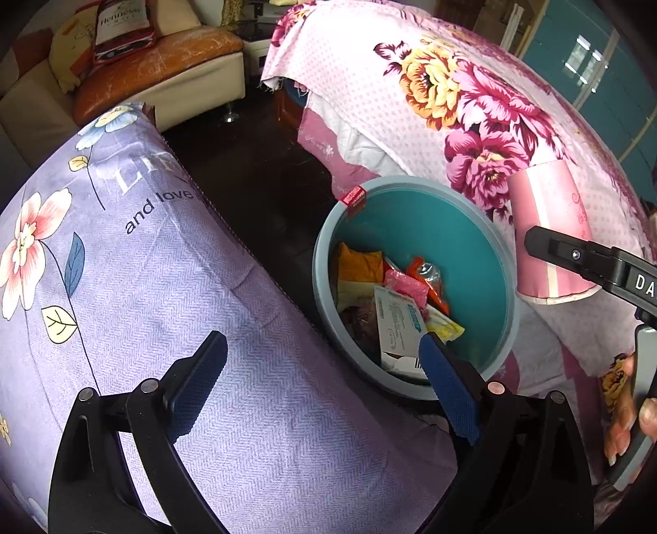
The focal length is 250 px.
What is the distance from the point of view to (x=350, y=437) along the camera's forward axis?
114 mm

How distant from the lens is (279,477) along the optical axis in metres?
0.10

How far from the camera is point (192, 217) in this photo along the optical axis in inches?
6.38

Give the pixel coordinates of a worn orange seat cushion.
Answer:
(164, 61)

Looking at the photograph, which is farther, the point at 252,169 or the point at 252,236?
the point at 252,169

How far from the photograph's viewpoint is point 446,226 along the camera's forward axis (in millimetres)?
300

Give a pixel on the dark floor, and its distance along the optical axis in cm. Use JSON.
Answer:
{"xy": [255, 185], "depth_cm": 82.8}

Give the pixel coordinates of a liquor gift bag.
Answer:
(122, 29)

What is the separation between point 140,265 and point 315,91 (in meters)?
0.46

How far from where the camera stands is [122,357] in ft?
0.37

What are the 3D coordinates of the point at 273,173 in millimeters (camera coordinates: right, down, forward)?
(-172, -338, 855)

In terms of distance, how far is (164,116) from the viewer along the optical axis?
639mm

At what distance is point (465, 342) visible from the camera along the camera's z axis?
275mm

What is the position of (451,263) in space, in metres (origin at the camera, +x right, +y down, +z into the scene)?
(0.187, -0.006, 0.330)

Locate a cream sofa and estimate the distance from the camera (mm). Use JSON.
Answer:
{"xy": [180, 78], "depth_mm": 553}

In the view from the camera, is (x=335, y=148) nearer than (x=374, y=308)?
No

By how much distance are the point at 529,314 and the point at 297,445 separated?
37.8cm

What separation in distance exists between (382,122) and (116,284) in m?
0.41

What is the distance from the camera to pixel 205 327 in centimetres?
12.8

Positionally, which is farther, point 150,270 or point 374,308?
point 374,308

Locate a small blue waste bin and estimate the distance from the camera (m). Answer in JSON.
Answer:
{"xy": [410, 189], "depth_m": 0.272}

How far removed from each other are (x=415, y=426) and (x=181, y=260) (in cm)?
22.3
